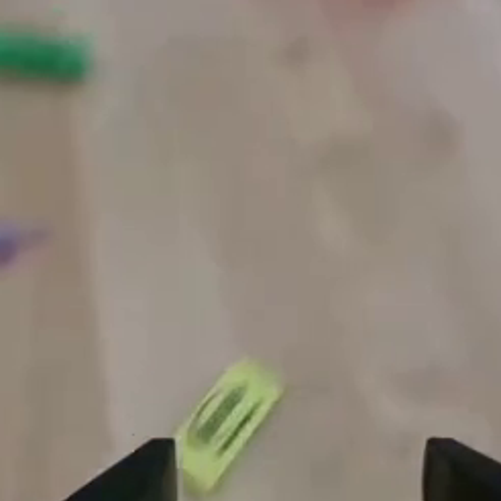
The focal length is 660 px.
If the camera pans steadily, which direction, right or left, keeps the green eraser at x=9, y=51 in view the longest? Answer: left
Numbering the items starting from the image's right edge, which gets number 1, the green eraser at x=9, y=51 or the yellow eraser at x=220, y=426? Answer: the yellow eraser
